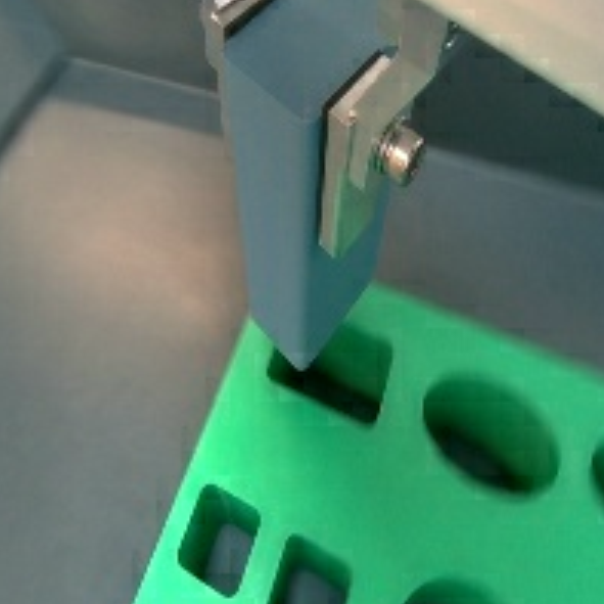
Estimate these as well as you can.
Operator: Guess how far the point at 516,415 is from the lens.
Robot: ~0.22 metres
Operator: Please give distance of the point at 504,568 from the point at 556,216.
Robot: ~0.20 metres
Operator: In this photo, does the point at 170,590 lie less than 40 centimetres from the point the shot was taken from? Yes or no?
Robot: yes
